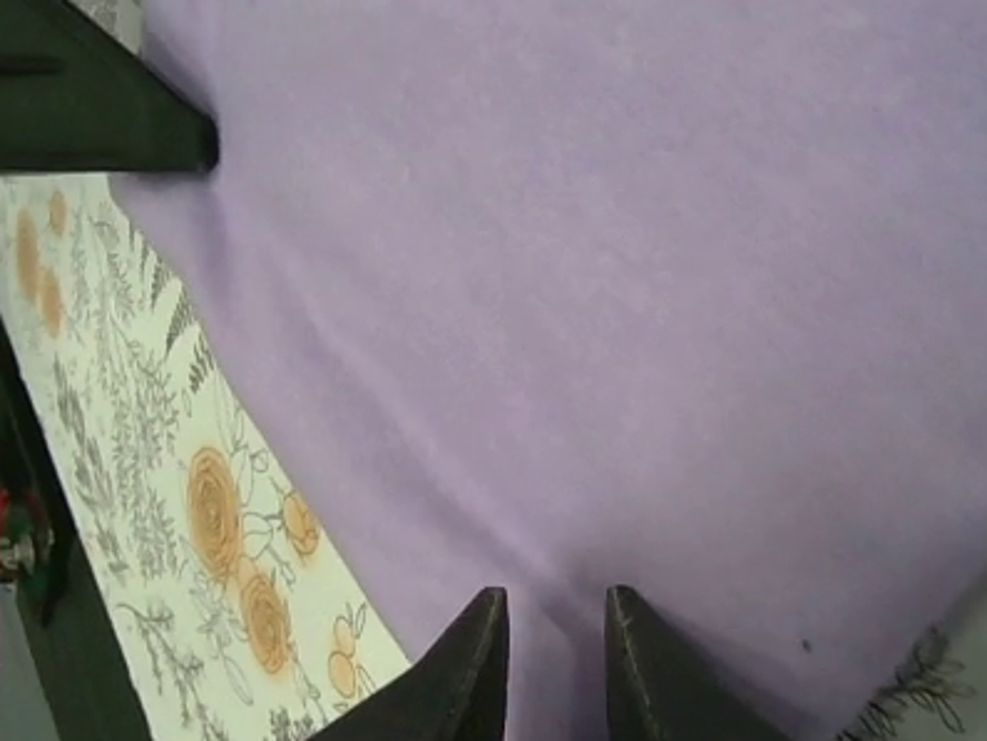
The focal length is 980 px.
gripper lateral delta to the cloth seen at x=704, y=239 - Right by 2 centimetres.
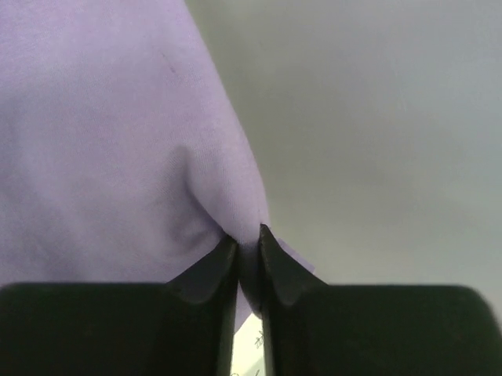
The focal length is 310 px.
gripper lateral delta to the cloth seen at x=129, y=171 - Left by 6 centimetres.
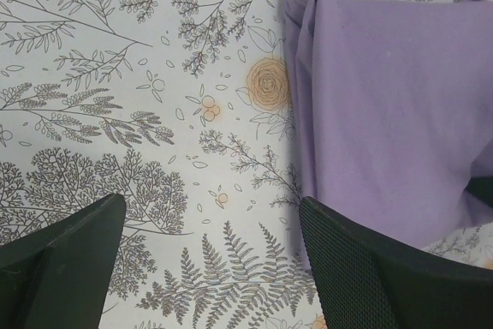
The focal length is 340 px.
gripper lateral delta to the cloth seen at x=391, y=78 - Right by 14 centimetres.
